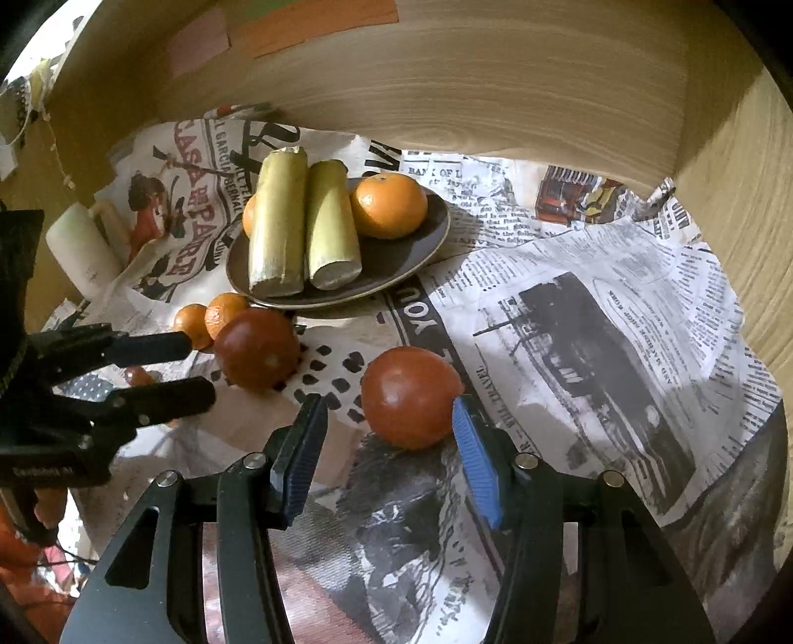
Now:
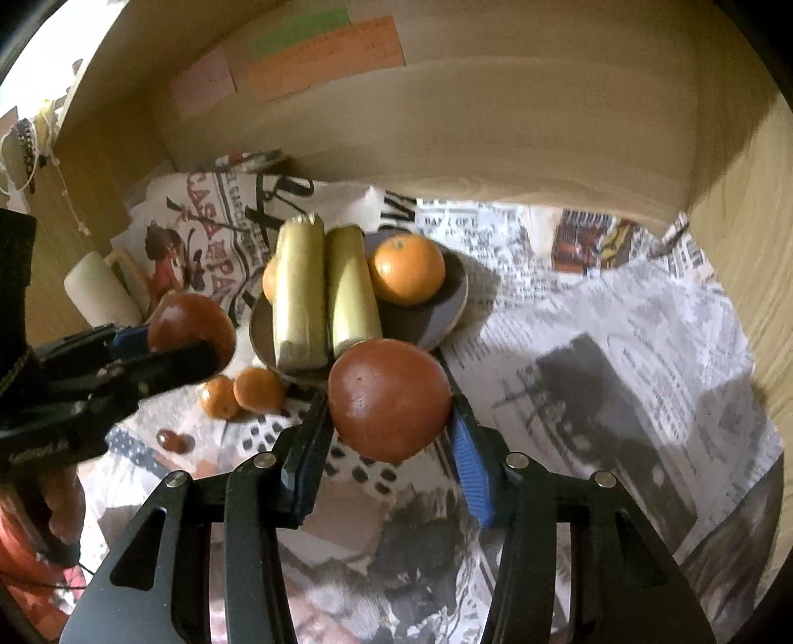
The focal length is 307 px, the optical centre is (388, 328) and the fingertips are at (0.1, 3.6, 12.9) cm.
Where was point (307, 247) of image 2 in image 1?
[289, 174]
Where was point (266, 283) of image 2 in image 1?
[245, 217]
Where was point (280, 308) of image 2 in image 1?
[257, 234]
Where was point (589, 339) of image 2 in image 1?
[574, 278]
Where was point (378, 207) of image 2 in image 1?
[364, 155]
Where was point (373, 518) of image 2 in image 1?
[344, 447]
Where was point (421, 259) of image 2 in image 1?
[403, 194]
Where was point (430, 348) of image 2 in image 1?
[408, 273]
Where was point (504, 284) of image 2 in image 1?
[487, 228]
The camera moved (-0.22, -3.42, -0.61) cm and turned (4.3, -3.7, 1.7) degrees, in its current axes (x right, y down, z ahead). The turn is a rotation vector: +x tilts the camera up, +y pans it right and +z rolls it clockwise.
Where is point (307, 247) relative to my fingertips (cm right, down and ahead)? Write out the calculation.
Same point in image 1: (289, 174)
Lens distortion: too large to triangulate
Estimated depth ≈ 20.4 cm
Right of the camera ≈ -5.7 cm
Down from the camera ≈ -5.6 cm
From the fingertips = (right, down, depth) - fingertips = (-5.7, -5.6, 20.4) - (0.1, 3.6, 12.9) = (-5.8, -9.2, 7.5) cm
Between the fingers? no
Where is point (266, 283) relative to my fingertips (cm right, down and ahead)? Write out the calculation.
Same point in image 1: (245, 217)
Lens distortion: too large to triangulate
Estimated depth ≈ 24.7 cm
Right of the camera ≈ -10.5 cm
Down from the camera ≈ -3.9 cm
From the fingertips = (right, down, depth) - fingertips = (-10.5, -3.9, 24.7) - (0.1, 3.6, 12.9) = (-10.6, -7.5, 11.8) cm
Between the fingers? no
